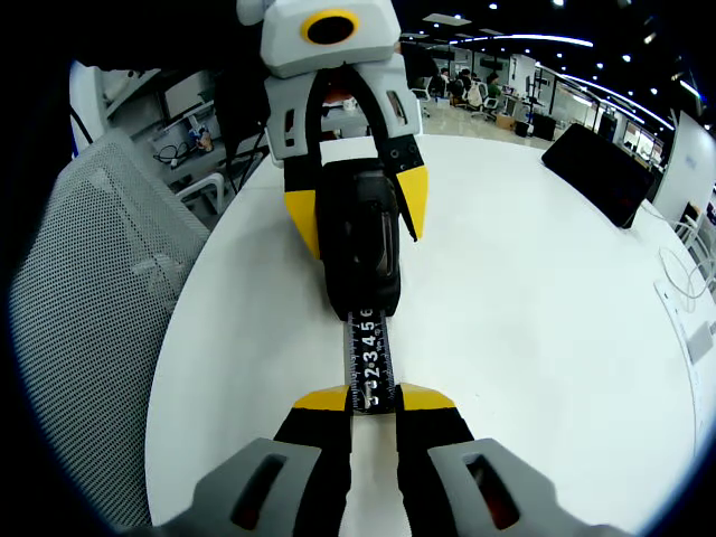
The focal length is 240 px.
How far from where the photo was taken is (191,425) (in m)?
0.10

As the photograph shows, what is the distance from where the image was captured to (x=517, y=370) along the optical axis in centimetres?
12.0

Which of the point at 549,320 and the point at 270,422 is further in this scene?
the point at 549,320

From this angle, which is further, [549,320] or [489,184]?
[489,184]

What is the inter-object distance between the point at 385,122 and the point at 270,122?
2.85 inches

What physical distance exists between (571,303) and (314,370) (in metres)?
0.21

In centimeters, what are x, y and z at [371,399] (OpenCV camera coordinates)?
(0.3, 6.4, 11.0)

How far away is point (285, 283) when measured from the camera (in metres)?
0.18

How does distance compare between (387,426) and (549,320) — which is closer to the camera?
(387,426)

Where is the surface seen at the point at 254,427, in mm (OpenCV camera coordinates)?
(-66, 90, 108)

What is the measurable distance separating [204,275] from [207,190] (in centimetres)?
120.2

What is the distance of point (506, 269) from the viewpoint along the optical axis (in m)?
0.18

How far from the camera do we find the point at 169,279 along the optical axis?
186 millimetres

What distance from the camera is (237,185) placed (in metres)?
1.02

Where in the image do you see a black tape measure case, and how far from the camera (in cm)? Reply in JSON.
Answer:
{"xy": [360, 239], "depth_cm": 11.7}

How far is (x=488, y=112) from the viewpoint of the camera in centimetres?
340.6

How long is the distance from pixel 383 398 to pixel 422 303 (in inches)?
2.87

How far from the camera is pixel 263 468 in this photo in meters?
0.05
